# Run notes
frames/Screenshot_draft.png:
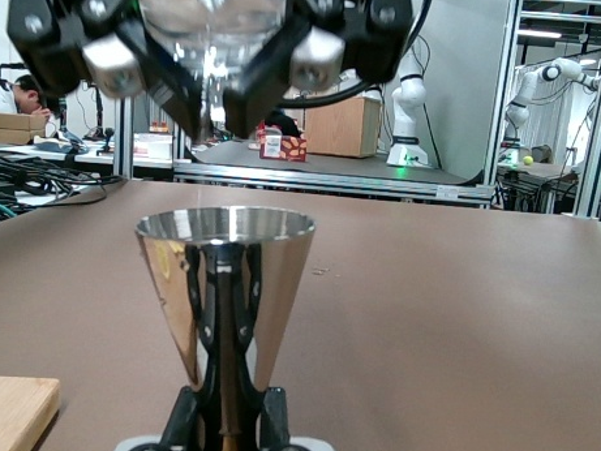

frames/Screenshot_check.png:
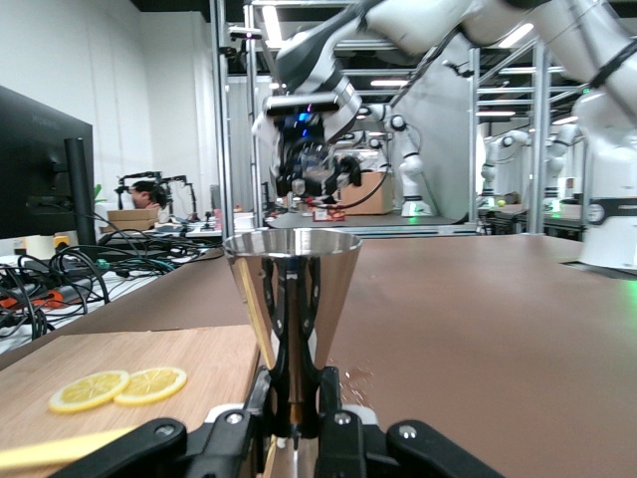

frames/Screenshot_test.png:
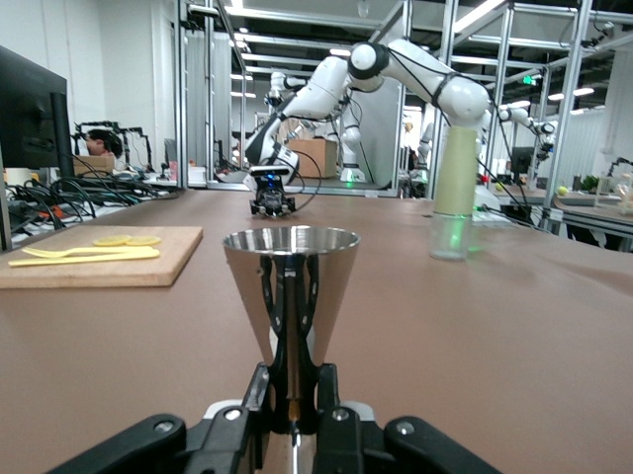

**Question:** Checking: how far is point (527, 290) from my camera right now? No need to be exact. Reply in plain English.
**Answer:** Point (527, 290) is at a depth of 54 centimeters.

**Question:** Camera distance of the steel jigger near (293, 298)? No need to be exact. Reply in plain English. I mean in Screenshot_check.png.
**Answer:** Seen from the camera, the steel jigger near (293, 298) lies at a depth of 11 centimeters.

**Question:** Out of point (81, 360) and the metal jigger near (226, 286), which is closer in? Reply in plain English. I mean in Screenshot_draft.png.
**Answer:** Between point (81, 360) and the metal jigger near (226, 286), the one closer to the camera is the metal jigger near (226, 286).

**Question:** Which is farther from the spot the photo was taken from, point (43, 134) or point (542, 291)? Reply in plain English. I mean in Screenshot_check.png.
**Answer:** Checking point (43, 134) against point (542, 291), the farther from the camera turns out to be point (43, 134).

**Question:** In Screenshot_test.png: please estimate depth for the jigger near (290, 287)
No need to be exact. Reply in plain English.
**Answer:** The distance between the lens and the jigger near (290, 287) is 11 centimeters.

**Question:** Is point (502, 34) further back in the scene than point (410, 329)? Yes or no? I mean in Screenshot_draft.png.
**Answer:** Yes

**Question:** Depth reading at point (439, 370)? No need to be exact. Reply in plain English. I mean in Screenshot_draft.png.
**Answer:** Relative to the camera, point (439, 370) sits at a depth of 40 centimeters.

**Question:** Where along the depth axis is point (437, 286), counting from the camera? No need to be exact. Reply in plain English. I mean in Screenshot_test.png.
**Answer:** In camera coordinates, point (437, 286) has a depth of 54 centimeters.

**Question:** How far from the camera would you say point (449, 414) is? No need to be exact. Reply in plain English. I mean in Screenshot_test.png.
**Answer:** The z-distance from the camera to point (449, 414) is 26 centimeters.

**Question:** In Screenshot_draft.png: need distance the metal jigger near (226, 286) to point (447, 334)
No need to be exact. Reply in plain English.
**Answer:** The vector from the metal jigger near (226, 286) to point (447, 334) has a length of 41 centimeters.

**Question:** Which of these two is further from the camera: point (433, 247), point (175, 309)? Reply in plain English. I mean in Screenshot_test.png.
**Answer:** From the camera's viewpoint, the farther of point (433, 247) and point (175, 309) is point (433, 247).

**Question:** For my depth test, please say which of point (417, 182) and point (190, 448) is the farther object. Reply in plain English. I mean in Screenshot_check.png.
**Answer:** Comparing how far point (417, 182) and point (190, 448) are from the camera, the farther is point (417, 182).

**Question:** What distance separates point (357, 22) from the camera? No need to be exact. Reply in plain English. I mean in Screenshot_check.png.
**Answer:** By my estimate, point (357, 22) is 57 centimeters from the camera.

